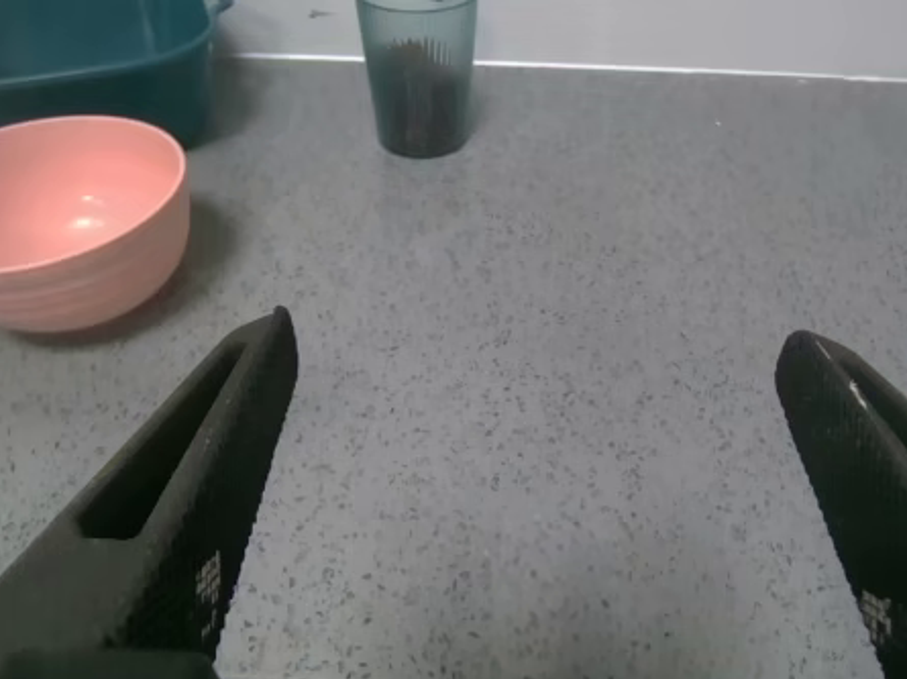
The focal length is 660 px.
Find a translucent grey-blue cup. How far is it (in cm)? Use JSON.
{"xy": [418, 31], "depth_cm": 43.3}
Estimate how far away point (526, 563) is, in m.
0.278
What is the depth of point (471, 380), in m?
0.349
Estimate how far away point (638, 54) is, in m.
0.615
